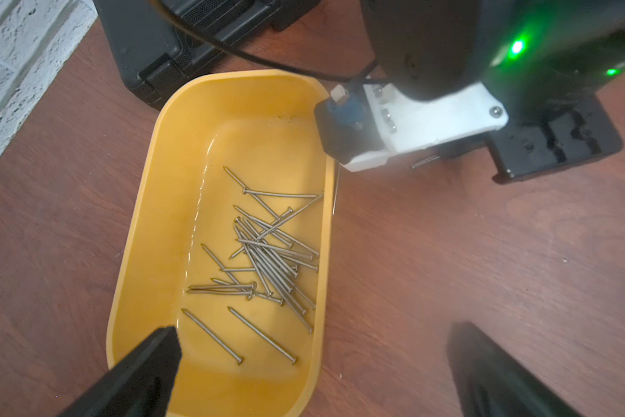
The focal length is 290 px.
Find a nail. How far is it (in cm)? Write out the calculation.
Pixel: (186, 311)
Endpoints: (184, 308), (242, 362)
Size in the image = sqrt((242 - 184)^2 + (362 - 308)^2) = 79 px
Actual size ≈ 7.3 cm
Depth = focal length * actual size / size in the image = 290 * 7.3 / 79 = 26.8 cm
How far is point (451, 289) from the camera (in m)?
0.232
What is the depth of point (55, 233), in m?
0.351
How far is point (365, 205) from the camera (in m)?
0.266
